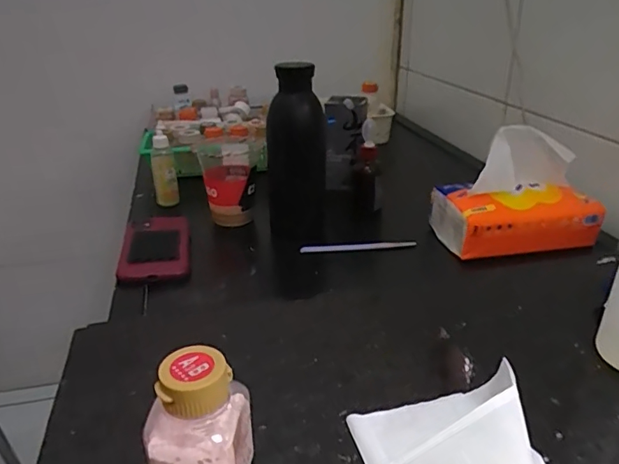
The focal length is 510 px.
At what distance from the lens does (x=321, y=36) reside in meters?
1.060

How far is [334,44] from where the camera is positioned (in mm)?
1086

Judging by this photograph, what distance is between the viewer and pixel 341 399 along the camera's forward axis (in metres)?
0.299

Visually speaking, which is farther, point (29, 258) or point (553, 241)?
point (29, 258)

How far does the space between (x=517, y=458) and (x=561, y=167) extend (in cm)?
46.5

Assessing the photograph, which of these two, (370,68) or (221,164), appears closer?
(221,164)

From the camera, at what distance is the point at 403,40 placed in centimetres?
117.6

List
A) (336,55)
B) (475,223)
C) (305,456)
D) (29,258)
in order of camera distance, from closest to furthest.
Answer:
(305,456) < (475,223) < (336,55) < (29,258)

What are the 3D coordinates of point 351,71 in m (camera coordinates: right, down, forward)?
(0.091, -0.346, 1.104)

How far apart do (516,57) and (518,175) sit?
294 mm

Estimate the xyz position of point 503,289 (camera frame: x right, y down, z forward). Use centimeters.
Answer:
(16.7, 4.9, 44.1)

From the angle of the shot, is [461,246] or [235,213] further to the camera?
[235,213]

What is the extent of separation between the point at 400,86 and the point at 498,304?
0.951 m

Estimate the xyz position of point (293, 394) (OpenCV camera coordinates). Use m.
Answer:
(-0.010, 0.097, 0.305)

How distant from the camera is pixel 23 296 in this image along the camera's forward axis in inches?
55.37

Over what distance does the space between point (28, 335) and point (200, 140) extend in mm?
996

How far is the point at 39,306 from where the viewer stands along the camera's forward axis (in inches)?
57.09

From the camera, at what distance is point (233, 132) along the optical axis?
0.877 meters

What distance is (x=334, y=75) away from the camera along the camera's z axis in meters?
1.092

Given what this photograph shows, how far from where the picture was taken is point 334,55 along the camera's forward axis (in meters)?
1.049

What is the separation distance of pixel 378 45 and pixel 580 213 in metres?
0.663

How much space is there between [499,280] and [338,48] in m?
0.757

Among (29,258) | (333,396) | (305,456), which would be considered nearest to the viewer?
(305,456)
